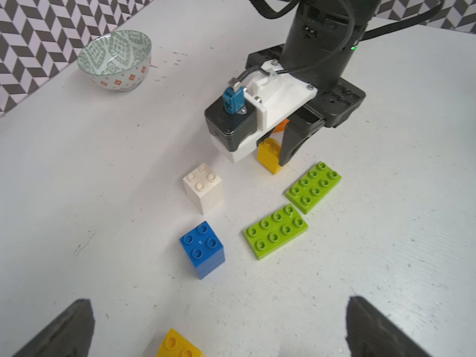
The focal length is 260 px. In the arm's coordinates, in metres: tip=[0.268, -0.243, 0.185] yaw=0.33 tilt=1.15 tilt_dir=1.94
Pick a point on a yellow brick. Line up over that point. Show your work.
Yellow brick: pixel (179, 356)
Going straight down, the gripper lands at: (225, 346)
Error right in the image ≈ -0.036 m
Error up in the image ≈ -0.007 m
Image right, in the arm's axes = (cos(yaw), sin(yaw)) = (cos(0.33), sin(0.33)) = (0.946, 0.324)
Image up, in the arm's axes = (-sin(yaw), cos(yaw)) = (-0.324, 0.946)
Move = error right × image right + error up × image up = -0.036 × (0.946, 0.324) + (-0.007) × (-0.324, 0.946) = (-0.032, -0.018) m
Goal = tip + move = (0.268, -0.243) + (-0.032, -0.018) = (0.236, -0.261) m
Distance to move = √((-0.032)² + (-0.018)²) = 0.037 m
Lined up before the move (within 0.02 m)? 0.037 ≥ 0.02, so no
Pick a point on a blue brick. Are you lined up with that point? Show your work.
Blue brick: pixel (200, 242)
Going straight down, the gripper lands at: (225, 346)
Error right in the image ≈ -0.016 m
Error up in the image ≈ 0.072 m
Image right, in the arm's axes = (cos(yaw), sin(yaw)) = (cos(0.33), sin(0.33)) = (0.946, 0.324)
Image up, in the arm's axes = (-sin(yaw), cos(yaw)) = (-0.324, 0.946)
Move = error right × image right + error up × image up = -0.016 × (0.946, 0.324) + 0.072 × (-0.324, 0.946) = (-0.038, 0.063) m
Goal = tip + move = (0.268, -0.243) + (-0.038, 0.063) = (0.230, -0.180) m
Distance to move = √((-0.038)² + 0.063²) = 0.074 m
Lined up (within 0.02 m)? 0.074 ≥ 0.02, so no
